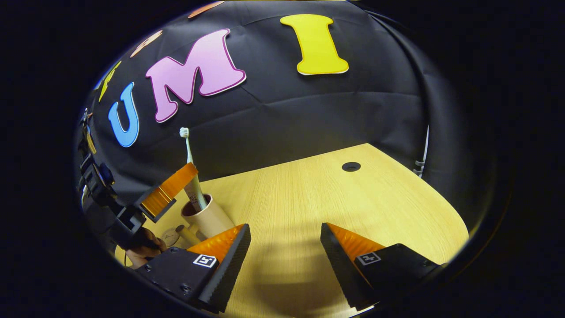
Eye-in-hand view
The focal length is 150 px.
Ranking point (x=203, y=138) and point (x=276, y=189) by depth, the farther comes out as point (x=203, y=138).
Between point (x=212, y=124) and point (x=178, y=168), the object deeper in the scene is point (x=178, y=168).
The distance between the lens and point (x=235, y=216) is 306 mm.
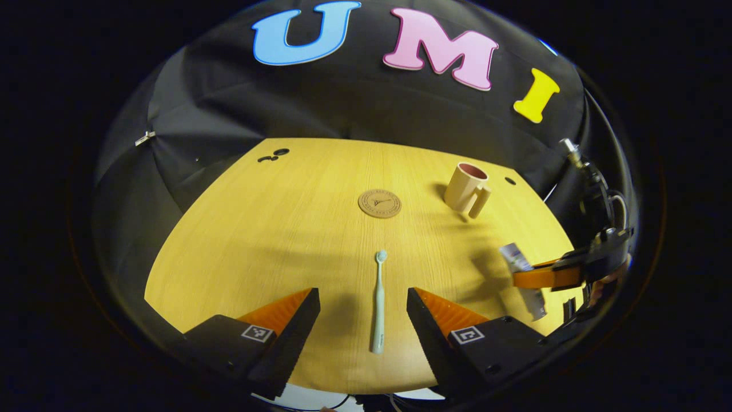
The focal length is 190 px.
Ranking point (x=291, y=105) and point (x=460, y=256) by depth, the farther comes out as point (x=291, y=105).
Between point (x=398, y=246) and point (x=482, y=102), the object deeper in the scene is point (x=482, y=102).
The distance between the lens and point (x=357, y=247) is 275 mm.
